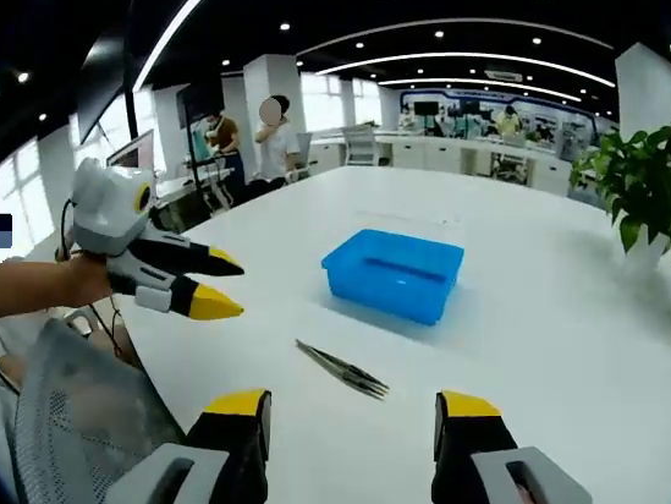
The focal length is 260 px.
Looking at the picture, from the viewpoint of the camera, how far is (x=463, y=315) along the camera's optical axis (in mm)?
296

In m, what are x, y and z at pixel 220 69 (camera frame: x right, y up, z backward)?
(-1.968, 3.080, -3.194)

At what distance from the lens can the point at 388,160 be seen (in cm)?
293.2

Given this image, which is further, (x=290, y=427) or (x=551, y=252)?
(x=551, y=252)

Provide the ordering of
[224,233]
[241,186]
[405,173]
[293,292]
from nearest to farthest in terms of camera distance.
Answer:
1. [293,292]
2. [224,233]
3. [405,173]
4. [241,186]

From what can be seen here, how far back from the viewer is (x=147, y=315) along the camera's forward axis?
1.225 feet

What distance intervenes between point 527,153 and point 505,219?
223.3 cm

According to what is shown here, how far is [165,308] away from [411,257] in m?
0.341

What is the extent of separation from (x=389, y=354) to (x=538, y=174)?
2.666 meters

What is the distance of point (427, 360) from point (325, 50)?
15.873 ft

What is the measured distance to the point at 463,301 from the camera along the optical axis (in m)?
0.319

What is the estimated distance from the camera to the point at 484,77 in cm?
384.8

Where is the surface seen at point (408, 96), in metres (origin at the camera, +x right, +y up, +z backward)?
(1.664, 3.723, -5.111)

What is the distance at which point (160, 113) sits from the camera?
2.907 meters

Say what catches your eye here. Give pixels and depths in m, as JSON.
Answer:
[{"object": "tweezers", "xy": [341, 368], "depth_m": 0.254}]

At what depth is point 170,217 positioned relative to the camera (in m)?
2.483

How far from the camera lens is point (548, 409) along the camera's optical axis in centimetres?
15.2

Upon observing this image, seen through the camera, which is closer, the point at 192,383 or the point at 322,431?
the point at 322,431
